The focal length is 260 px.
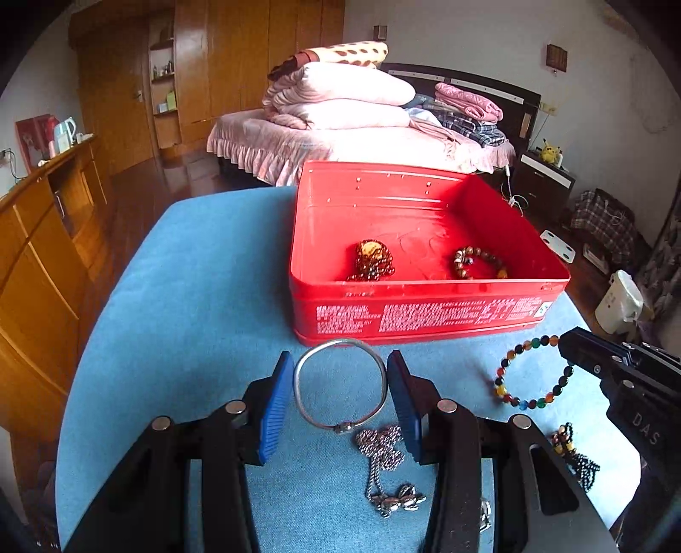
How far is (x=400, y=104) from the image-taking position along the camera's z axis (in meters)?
1.095

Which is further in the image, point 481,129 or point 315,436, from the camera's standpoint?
point 481,129

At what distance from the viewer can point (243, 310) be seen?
8.48 inches

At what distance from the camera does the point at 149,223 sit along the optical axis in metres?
1.299

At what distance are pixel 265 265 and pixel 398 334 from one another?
0.149 meters

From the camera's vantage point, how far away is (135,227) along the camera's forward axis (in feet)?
4.192

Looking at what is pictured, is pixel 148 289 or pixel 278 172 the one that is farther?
pixel 278 172

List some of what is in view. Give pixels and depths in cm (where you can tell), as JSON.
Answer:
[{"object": "brown bead bracelet", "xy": [479, 263]}, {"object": "silver chain necklace", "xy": [385, 460]}, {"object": "red tin box", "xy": [426, 317], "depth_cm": 17.7}, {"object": "silver bangle", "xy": [341, 385]}]

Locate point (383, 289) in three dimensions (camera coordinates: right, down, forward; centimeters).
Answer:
(2.5, 0.0, 15.3)

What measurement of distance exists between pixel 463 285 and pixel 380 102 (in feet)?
4.065

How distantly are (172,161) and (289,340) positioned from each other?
323.4 centimetres

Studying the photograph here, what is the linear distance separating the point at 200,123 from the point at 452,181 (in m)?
3.194

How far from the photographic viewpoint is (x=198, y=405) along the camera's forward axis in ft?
0.499

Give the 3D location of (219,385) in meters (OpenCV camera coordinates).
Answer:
(-0.087, 0.069, 0.165)

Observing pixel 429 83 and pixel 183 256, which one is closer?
pixel 183 256

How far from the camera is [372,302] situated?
6.33 inches

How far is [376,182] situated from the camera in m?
0.328

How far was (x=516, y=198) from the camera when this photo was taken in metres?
1.636
